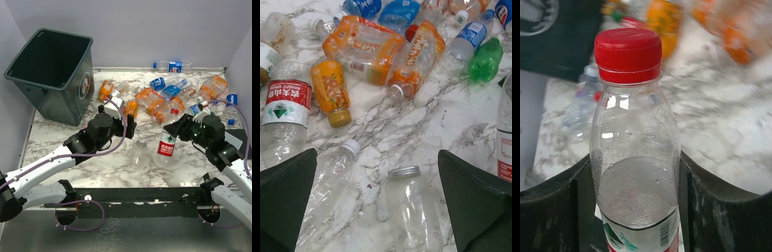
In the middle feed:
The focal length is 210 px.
From where the picture was taken, the white cap located at (x=351, y=146) is about 34.6 cm away.
Of the two, the silver cap located at (x=404, y=172) and the green bottle located at (x=485, y=60), the one nearest the camera is the silver cap.
The distance from the camera to pixel (x=359, y=14) is 44.9 cm.
The z-distance from the camera to the small orange bottle located at (x=331, y=91) is 34.5 cm.
As far as I can tell, pixel (x=422, y=218) is 32.2 cm from the camera.
From the viewpoint of this photo, pixel (x=309, y=137) is 36.9 cm away.
